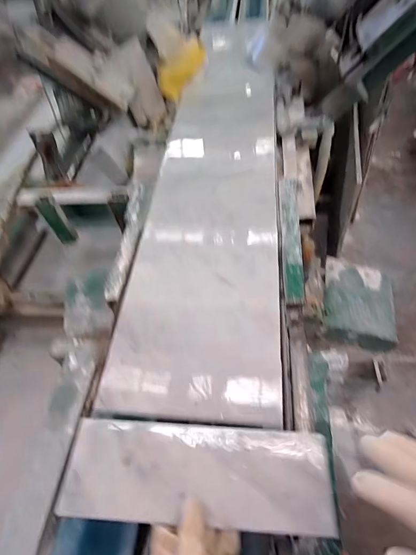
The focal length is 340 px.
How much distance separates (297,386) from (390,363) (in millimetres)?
878

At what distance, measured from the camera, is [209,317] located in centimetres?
62.1

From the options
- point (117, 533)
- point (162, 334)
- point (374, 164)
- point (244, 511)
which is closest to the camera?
point (244, 511)

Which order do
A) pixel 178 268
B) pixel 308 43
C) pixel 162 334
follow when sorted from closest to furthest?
pixel 162 334 < pixel 178 268 < pixel 308 43

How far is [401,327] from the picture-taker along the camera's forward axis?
50.83 inches

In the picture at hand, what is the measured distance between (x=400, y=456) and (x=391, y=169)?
1.868 m

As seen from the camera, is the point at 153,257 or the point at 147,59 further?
the point at 147,59

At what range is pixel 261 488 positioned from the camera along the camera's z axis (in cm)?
38.5

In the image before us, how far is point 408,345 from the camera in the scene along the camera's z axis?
1.261 meters

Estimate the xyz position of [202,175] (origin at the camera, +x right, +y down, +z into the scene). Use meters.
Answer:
(-0.013, -0.256, 0.850)

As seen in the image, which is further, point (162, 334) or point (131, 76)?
point (131, 76)

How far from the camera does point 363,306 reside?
3.368 ft

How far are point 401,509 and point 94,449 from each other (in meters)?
0.329

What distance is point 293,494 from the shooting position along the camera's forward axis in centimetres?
37.9

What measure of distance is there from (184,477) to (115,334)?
0.309m

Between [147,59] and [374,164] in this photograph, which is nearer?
[147,59]

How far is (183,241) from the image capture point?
28.83 inches

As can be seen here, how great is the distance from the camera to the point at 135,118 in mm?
1168

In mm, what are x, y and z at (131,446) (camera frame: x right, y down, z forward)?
(-93, 207, 414)

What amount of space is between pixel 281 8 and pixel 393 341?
1.068 meters

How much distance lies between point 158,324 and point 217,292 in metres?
0.127

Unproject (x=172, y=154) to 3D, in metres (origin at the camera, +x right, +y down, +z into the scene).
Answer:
(-0.100, -0.344, 0.947)

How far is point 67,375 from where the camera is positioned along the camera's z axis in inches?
24.78
